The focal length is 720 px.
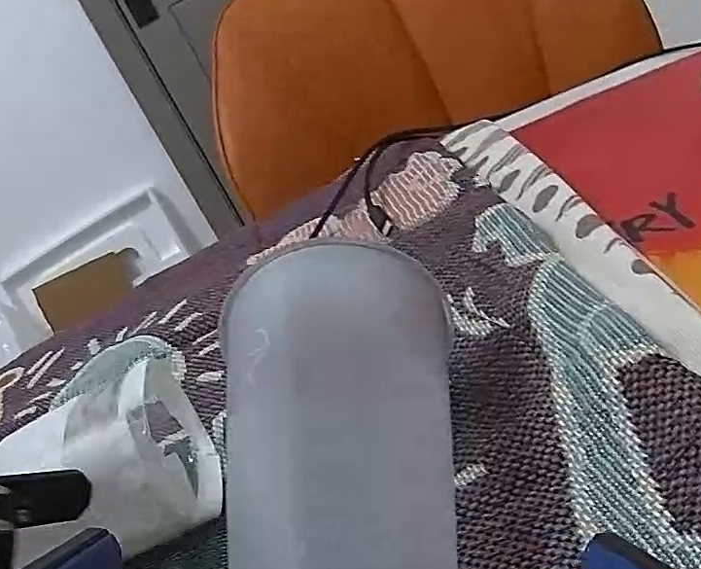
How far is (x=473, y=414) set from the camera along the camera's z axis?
26.2 cm

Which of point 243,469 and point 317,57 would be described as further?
point 317,57

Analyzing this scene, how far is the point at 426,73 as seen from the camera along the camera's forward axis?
76.2cm

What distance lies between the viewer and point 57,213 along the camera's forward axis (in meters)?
1.655

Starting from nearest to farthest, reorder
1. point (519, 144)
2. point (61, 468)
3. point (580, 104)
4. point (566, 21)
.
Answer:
point (61, 468), point (519, 144), point (580, 104), point (566, 21)

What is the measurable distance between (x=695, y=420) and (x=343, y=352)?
0.349 feet

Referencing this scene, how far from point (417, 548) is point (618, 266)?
0.548ft

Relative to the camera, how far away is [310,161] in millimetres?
710

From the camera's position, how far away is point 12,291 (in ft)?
5.486

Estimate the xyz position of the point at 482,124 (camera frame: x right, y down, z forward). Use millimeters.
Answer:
(95, -117, 515)

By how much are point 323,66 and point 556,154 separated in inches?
13.95

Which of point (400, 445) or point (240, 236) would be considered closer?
point (400, 445)

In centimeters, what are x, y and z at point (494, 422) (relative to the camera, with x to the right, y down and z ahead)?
(5.1, 4.8, 25.1)

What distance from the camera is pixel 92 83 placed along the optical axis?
61.26 inches

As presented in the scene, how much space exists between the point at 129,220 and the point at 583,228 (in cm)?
149.8

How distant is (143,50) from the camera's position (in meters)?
1.545

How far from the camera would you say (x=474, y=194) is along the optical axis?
0.393 metres

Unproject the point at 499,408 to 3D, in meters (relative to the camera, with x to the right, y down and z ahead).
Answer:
(0.054, 0.044, 0.257)

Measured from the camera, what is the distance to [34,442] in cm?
26.4

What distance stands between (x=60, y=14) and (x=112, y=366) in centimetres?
134.6

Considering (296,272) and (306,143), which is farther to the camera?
(306,143)

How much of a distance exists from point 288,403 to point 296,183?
0.513 m

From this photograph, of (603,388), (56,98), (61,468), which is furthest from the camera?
(56,98)
